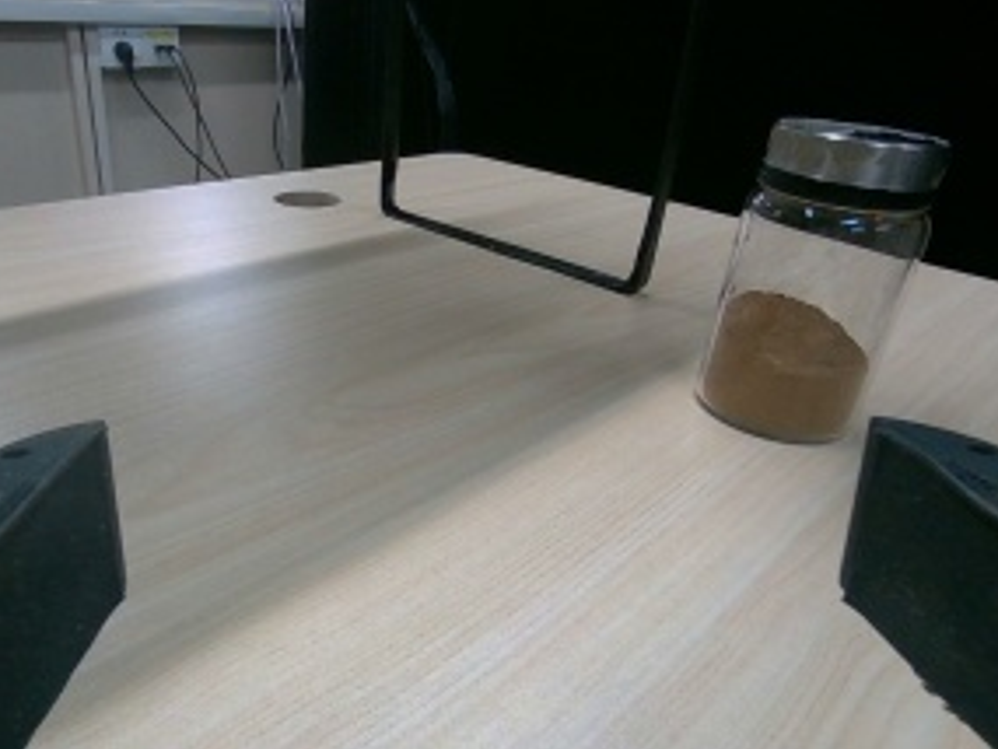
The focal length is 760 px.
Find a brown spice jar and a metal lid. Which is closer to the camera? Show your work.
Brown spice jar: at (789, 362), depth: about 27.0 cm
Metal lid: at (887, 159), depth: about 23.3 cm
Comparison: 23.3 < 27.0
Closer to the camera: metal lid
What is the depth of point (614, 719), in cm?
16.7
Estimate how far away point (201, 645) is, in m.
0.179
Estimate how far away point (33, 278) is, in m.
0.385
